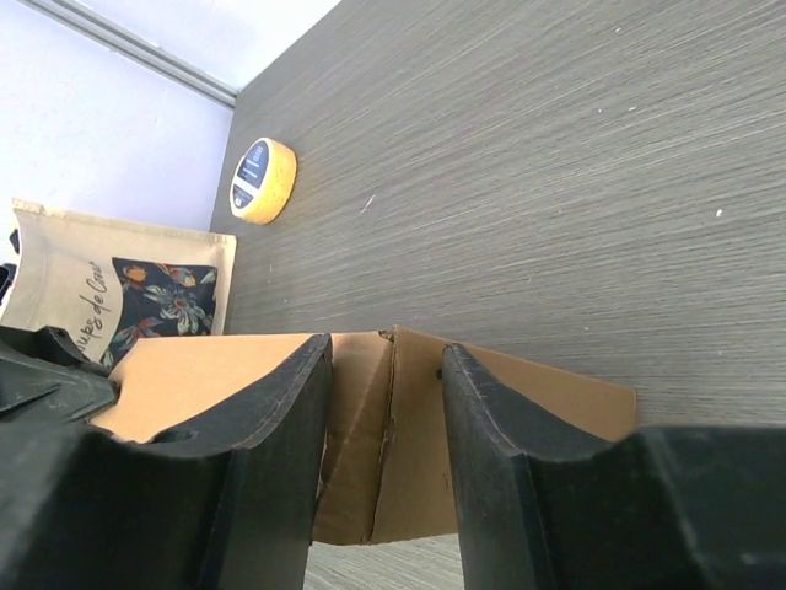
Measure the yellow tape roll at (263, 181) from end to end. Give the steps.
True size ≈ 10.6 cm
Edge pixels: (244, 219), (282, 144)
Size in pixels = √((282 - 244)² + (219 - 144)²) = 84 px
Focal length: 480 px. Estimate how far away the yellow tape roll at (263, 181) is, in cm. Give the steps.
Distance from the camera = focal length × true size / size in pixels = 480 × 10.6 / 84 = 60.6 cm
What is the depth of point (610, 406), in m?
0.236
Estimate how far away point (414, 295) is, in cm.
40.1
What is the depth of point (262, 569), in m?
0.077
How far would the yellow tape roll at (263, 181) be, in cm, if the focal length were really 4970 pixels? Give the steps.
Distance from the camera = focal length × true size / size in pixels = 4970 × 10.6 / 84 = 627.2 cm
